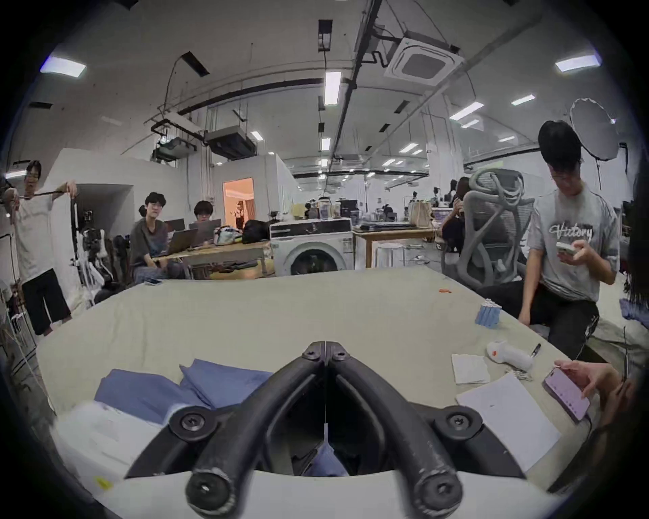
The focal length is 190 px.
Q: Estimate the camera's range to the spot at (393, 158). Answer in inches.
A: 290.0 inches
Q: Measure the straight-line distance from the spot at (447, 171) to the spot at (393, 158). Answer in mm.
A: 2955 millimetres
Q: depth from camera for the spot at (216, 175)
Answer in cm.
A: 544.3 centimetres
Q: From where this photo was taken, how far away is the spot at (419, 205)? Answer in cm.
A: 133.1 centimetres
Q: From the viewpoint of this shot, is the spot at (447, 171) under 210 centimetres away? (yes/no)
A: no
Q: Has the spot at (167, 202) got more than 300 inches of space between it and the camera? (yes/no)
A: no
